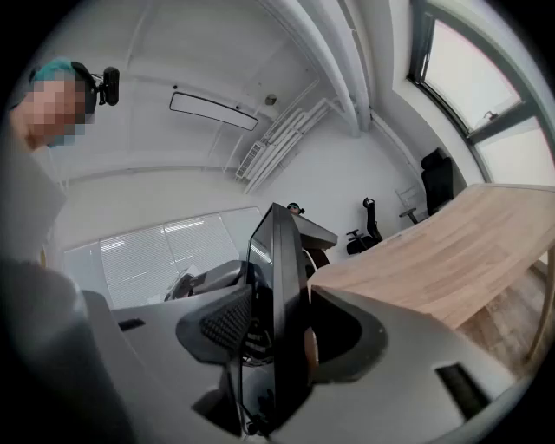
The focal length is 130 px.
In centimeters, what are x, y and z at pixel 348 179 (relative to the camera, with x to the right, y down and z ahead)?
(127.8, -80.1, 222.8)

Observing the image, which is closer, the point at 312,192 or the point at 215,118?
the point at 215,118

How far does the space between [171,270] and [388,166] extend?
388.2cm

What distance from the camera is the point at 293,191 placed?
2.948m

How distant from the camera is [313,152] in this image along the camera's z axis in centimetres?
251.4

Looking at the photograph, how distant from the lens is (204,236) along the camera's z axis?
2198 mm

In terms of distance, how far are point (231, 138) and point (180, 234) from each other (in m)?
2.092

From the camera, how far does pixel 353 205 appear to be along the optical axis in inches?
88.52

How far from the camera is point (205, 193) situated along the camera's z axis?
8.497 feet

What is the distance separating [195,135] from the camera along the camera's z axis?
1869mm

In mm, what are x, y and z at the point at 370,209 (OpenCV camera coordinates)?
(1448, -214, 1844)

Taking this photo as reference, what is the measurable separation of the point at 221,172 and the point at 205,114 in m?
1.936

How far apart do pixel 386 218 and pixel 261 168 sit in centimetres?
264.0

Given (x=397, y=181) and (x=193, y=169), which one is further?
(x=193, y=169)

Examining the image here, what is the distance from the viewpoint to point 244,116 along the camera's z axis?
59.99 inches

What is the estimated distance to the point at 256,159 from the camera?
2.527 m

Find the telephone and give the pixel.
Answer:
(279, 295)
